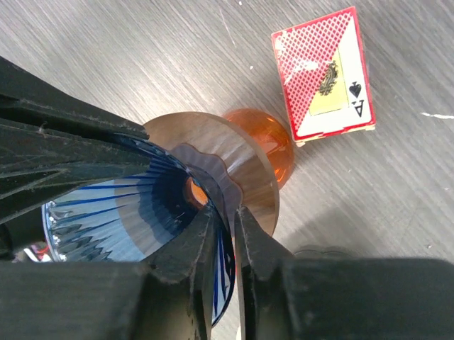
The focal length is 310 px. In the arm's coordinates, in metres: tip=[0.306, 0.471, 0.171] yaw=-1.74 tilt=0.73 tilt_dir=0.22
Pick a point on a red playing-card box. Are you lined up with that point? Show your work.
Red playing-card box: pixel (318, 47)
Going straight down, the gripper lands at: (225, 210)
Offset right in the image ≈ 0.031 m
Offset up in the image ≈ 0.096 m
Image right, in the arm's axes = (cos(yaw), sin(yaw)) = (cos(-1.74), sin(-1.74)) = (-0.168, -0.986)
Image up, in the arm's axes = (-sin(yaw), cos(yaw)) = (0.986, -0.168)
Move = offset right × image right + offset up × image up = 0.031 × (-0.168, -0.986) + 0.096 × (0.986, -0.168) = (0.089, -0.047) m
Target = tip + move = (0.306, 0.471) + (0.089, -0.047) = (0.395, 0.424) m
Length of the move = √(0.089² + (-0.047)²) = 0.101 m
Lined up (within 0.02 m)? 0.101 ≥ 0.02, so no
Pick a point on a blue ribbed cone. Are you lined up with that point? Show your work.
Blue ribbed cone: pixel (117, 219)
Going straight down, the gripper lands at: (225, 210)
Offset right in the image ≈ -0.063 m
Offset up in the image ≈ -0.011 m
Image right, in the arm's axes = (cos(yaw), sin(yaw)) = (cos(-1.74), sin(-1.74)) = (-0.168, -0.986)
Image up, in the arm's axes = (-sin(yaw), cos(yaw)) = (0.986, -0.168)
Move = offset right × image right + offset up × image up = -0.063 × (-0.168, -0.986) + (-0.011) × (0.986, -0.168) = (0.000, 0.064) m
Target = tip + move = (0.306, 0.471) + (0.000, 0.064) = (0.306, 0.535) m
Length of the move = √(0.000² + 0.064²) = 0.064 m
Lined up (within 0.02 m)? 0.064 ≥ 0.02, so no
